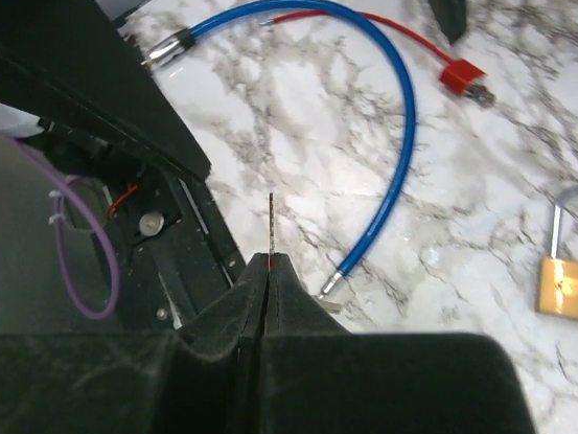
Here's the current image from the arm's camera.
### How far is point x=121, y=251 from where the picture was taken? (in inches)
18.3 in.

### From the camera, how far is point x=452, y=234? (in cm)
37.4 cm.

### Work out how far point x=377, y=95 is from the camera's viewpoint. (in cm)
43.6 cm.

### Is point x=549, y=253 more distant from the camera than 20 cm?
Yes.

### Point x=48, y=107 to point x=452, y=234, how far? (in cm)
34.5 cm.

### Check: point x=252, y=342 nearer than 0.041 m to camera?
No.

